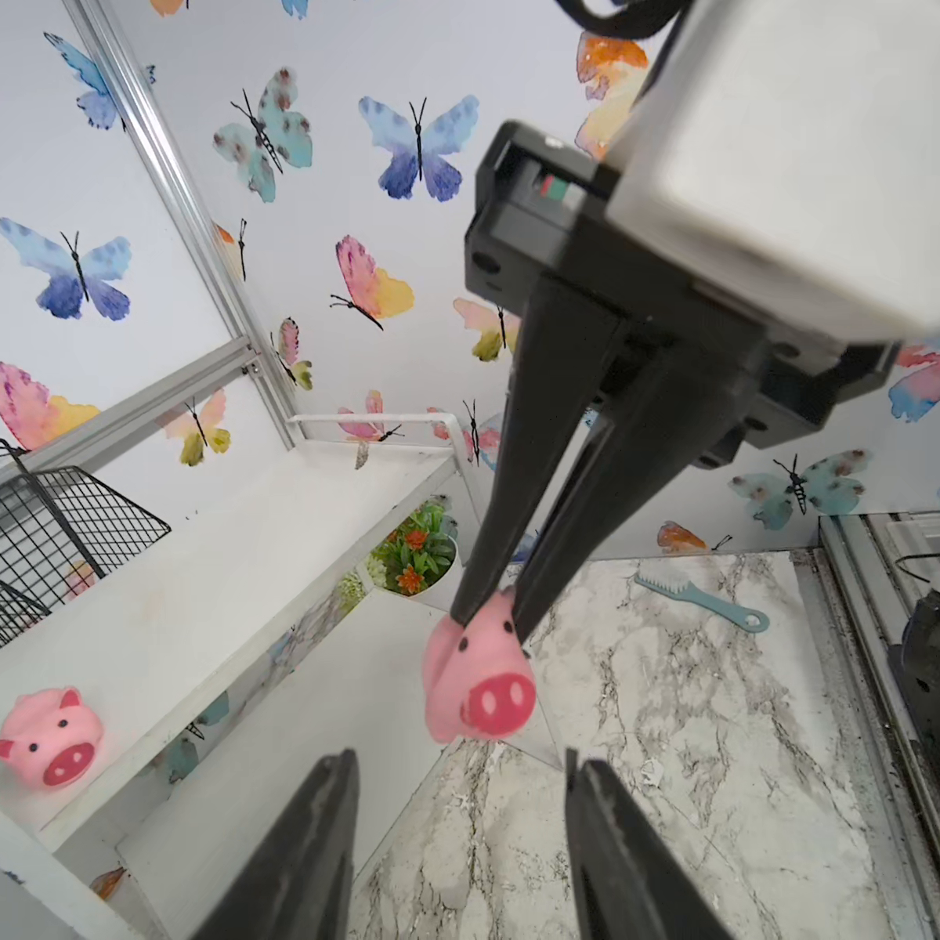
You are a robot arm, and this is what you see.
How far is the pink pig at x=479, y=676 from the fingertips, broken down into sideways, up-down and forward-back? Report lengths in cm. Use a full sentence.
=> The three-part move needed to put the fingertips on the pink pig at x=479, y=676 is 0 centimetres to the right, 0 centimetres up and 2 centimetres forward.
